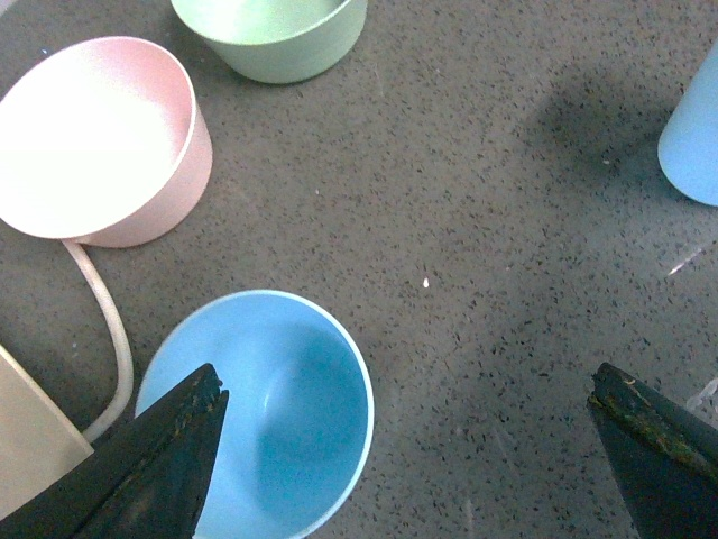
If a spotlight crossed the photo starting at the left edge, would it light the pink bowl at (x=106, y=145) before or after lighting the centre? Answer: before
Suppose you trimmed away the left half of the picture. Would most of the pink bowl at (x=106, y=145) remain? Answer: no
